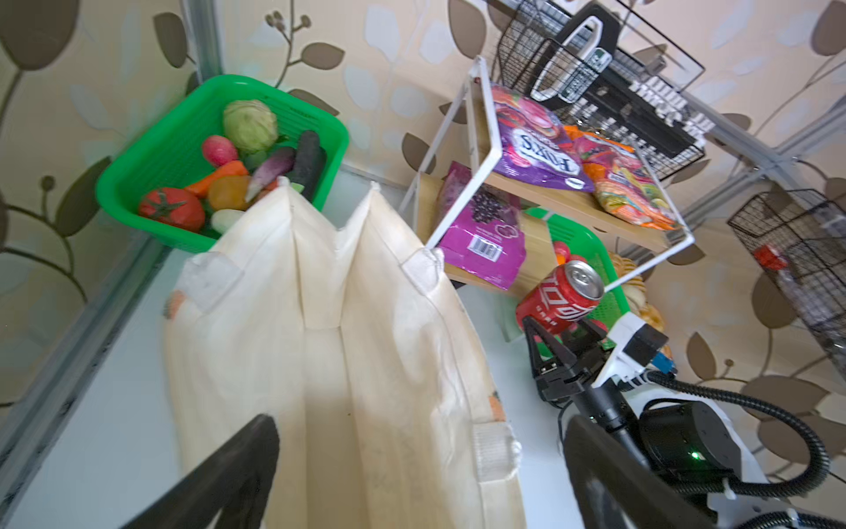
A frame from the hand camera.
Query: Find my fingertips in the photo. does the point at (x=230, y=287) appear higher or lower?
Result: In the photo, the point at (x=230, y=287) appears higher than the fingertips.
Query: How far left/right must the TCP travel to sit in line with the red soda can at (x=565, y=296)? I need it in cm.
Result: Close to 18.2 cm right.
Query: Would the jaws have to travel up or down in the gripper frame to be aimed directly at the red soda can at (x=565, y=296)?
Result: Move down.
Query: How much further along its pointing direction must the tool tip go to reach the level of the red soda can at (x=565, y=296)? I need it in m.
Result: It's 0.248 m.
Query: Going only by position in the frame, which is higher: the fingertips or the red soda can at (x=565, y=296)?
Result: In the frame, the red soda can at (x=565, y=296) appears higher than the fingertips.
